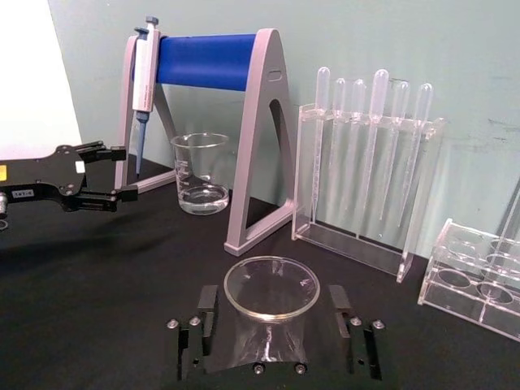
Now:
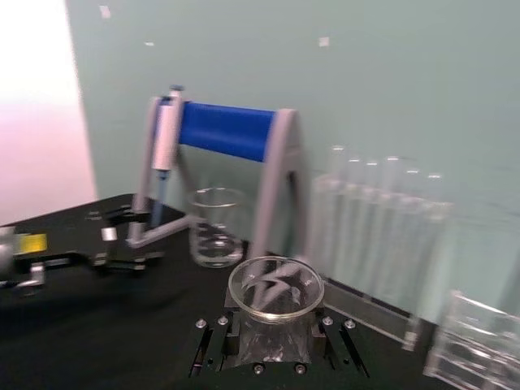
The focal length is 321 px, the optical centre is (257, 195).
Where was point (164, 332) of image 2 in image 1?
[146, 271]
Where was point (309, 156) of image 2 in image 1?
[295, 90]
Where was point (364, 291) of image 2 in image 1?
[357, 230]
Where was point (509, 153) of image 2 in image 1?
[510, 57]
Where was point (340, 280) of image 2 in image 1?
[333, 223]
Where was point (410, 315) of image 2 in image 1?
[404, 251]
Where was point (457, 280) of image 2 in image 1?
[452, 208]
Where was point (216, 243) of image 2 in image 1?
[202, 191]
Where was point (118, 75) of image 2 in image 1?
[95, 26]
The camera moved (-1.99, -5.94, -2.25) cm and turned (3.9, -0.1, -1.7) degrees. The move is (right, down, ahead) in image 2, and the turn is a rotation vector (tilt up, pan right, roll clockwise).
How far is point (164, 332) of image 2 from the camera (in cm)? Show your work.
In image 1: (146, 271)
Lens distortion: small
Corrected for the turn = (146, 271) rotated by (-3.9, 0.1, 1.7) degrees = (142, 291)
Disparity in y = 291 - 332 = -41 px
Pixels from centre = 291 - 195 = 96 px
Depth = (focal length * move down - pixels from centre * move ahead) / disparity = (321 * (-5.94) - 96 * (-2.25)) / (-41) = (-1906.74 - (-216)) / (-41) = -1690.74 / (-41) = 41.2 cm
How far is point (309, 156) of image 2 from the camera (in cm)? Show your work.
In image 1: (295, 90)
Lens distortion: small
Corrected for the turn = (295, 90) rotated by (-3.9, 0.1, 1.7) degrees = (298, 115)
Disparity in y = 115 - 156 = -41 px
Pixels from centre = 115 - 195 = -80 px
Depth = (focal length * move down - pixels from centre * move ahead) / disparity = (321 * (-5.94) - (-80) * (-2.25)) / (-41) = (-1906.74 - 180) / (-41) = -2086.74 / (-41) = 50.9 cm
